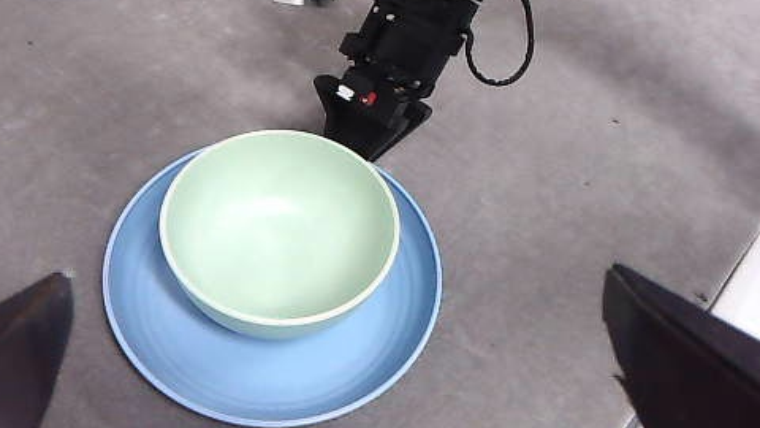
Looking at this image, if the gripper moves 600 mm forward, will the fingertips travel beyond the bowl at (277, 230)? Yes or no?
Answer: yes
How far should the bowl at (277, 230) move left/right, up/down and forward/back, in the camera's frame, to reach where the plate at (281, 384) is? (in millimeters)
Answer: right by 8, down by 75, back by 67
